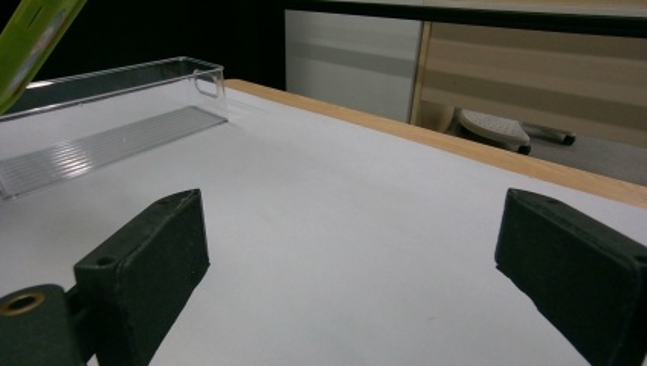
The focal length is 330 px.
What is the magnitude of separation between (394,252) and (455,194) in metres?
0.103

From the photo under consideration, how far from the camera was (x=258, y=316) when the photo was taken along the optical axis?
0.198 metres

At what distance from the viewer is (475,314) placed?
0.653 feet

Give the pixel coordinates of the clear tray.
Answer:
[99,107]

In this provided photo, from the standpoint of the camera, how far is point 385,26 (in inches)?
55.01

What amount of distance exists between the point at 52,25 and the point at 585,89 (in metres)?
1.387

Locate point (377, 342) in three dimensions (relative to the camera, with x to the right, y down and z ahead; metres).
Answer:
(0.031, 0.089, 0.184)

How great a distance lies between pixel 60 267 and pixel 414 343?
23.8 centimetres

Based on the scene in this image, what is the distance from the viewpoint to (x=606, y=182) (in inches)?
14.43

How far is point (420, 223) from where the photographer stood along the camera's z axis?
0.272 metres

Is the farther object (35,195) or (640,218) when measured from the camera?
(35,195)

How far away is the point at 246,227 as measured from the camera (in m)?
0.266

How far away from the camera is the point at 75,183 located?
1.048 ft

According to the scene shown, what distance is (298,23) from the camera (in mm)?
1655

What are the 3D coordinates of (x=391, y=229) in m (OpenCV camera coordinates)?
(0.055, 0.038, 0.266)

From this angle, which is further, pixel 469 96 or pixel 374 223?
pixel 469 96

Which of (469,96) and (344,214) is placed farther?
(469,96)

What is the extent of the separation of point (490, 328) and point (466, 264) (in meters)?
0.050
